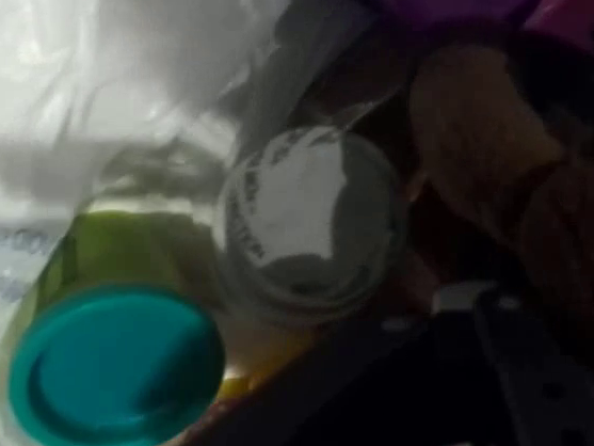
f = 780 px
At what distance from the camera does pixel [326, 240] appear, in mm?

172mm from the camera.

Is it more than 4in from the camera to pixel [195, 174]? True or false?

true

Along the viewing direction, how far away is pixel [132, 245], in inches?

9.0in from the camera.

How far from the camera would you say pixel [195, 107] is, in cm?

Roughly 22.7cm.

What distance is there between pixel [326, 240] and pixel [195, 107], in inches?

roughly 2.9in

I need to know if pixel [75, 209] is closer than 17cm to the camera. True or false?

false

